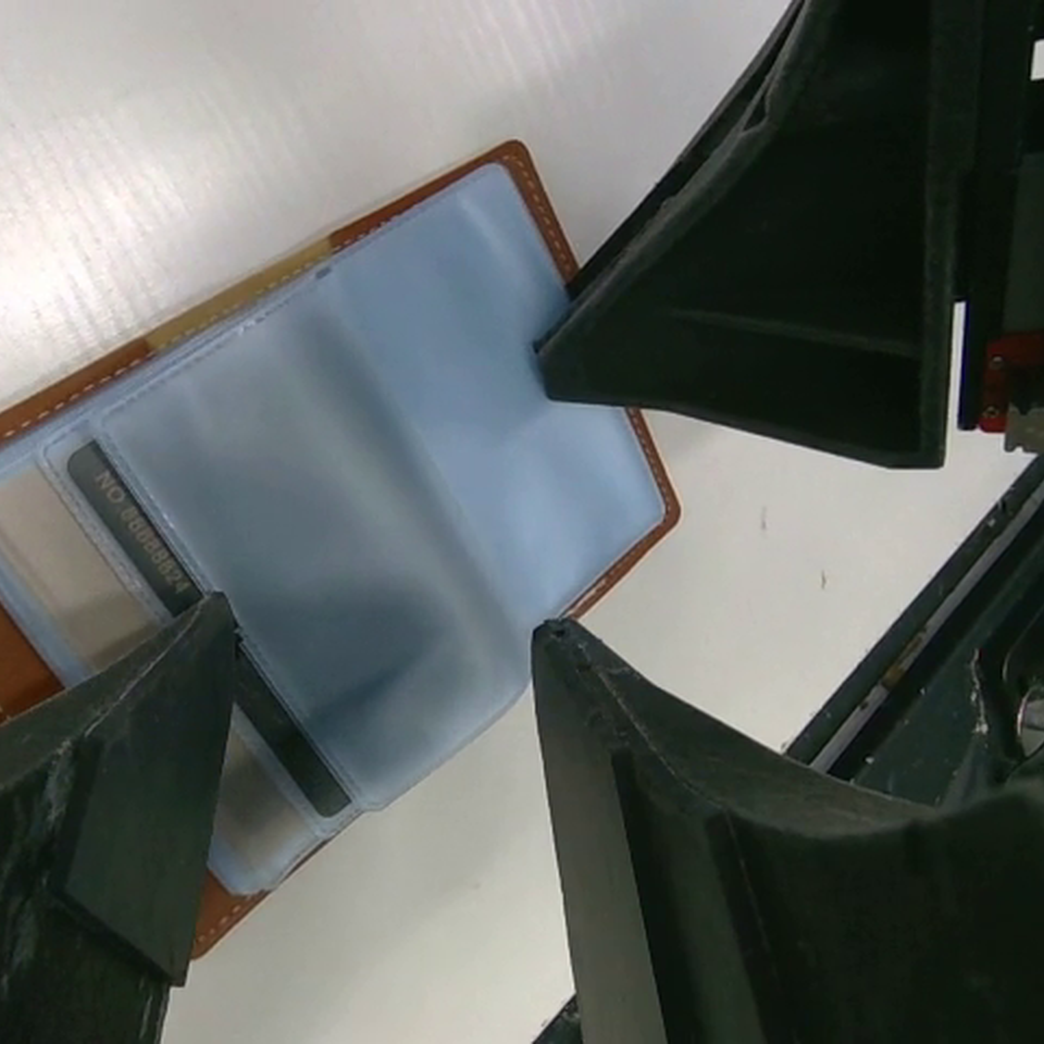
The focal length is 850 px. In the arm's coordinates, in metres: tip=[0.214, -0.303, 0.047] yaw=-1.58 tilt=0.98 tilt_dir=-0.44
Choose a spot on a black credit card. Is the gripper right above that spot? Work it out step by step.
Black credit card: at (90, 468)
Where the gripper would land: (345, 628)
Offset right in the image ≈ -0.046 m
Offset up in the image ≈ 0.029 m
Image right, in the arm's axes = (cos(yaw), sin(yaw)) = (cos(-1.58), sin(-1.58)) = (-0.009, -1.000)
Image up, in the arm's axes = (-sin(yaw), cos(yaw)) = (1.000, -0.009)
Move = offset right × image right + offset up × image up = -0.046 × (-0.009, -1.000) + 0.029 × (1.000, -0.009) = (0.029, 0.046) m
Target = tip + move = (0.214, -0.303) + (0.029, 0.046) = (0.243, -0.257) m
Length of the move = √(0.029² + 0.046²) = 0.054 m
Lined up (within 0.02 m)? 0.054 ≥ 0.02, so no
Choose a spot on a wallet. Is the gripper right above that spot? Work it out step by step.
Wallet: at (331, 446)
Where the gripper would land: (345, 628)
Offset right in the image ≈ -0.004 m
Offset up in the image ≈ 0.034 m
Image right, in the arm's axes = (cos(yaw), sin(yaw)) = (cos(-1.58), sin(-1.58)) = (-0.009, -1.000)
Image up, in the arm's axes = (-sin(yaw), cos(yaw)) = (1.000, -0.009)
Move = offset right × image right + offset up × image up = -0.004 × (-0.009, -1.000) + 0.034 × (1.000, -0.009) = (0.034, 0.004) m
Target = tip + move = (0.214, -0.303) + (0.034, 0.004) = (0.248, -0.299) m
Length of the move = √(0.034² + 0.004²) = 0.034 m
Lined up (within 0.02 m)? 0.034 ≥ 0.02, so no
